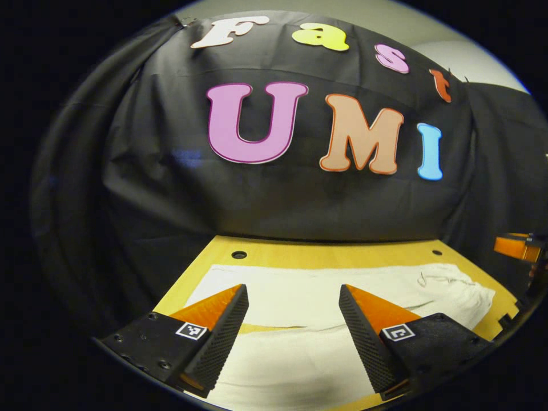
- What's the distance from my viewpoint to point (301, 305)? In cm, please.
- 34.6 centimetres
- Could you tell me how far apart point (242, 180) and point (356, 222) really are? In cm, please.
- 42.2 centimetres
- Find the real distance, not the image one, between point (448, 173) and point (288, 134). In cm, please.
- 64.2 centimetres
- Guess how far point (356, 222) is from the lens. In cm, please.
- 59.6 centimetres
